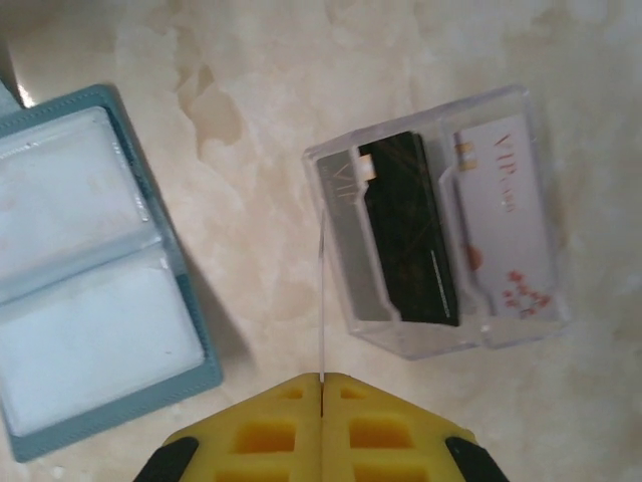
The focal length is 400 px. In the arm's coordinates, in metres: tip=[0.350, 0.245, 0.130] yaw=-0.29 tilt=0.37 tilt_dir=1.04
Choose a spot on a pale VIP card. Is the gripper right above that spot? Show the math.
Pale VIP card: pixel (509, 253)
Going straight down, the gripper lands at: (300, 290)
Gap right in the picture ≈ 0.087 m
Gap up in the picture ≈ 0.025 m
Picture right, in the arm's axes = (cos(yaw), sin(yaw)) = (cos(-0.29), sin(-0.29)) = (0.958, -0.286)
Picture up, in the arm's axes = (-sin(yaw), cos(yaw)) = (0.286, 0.958)
Move = gap right * picture right + gap up * picture up = 0.087 * (0.958, -0.286) + 0.025 * (0.286, 0.958) = (0.090, -0.001) m
Goal = tip + move = (0.350, 0.245) + (0.090, -0.001) = (0.440, 0.244) m
Length of the move = sqrt(0.090^2 + (-0.001)^2) = 0.090 m
Lined up (within 0.02 m)? 0.090 >= 0.02, so no
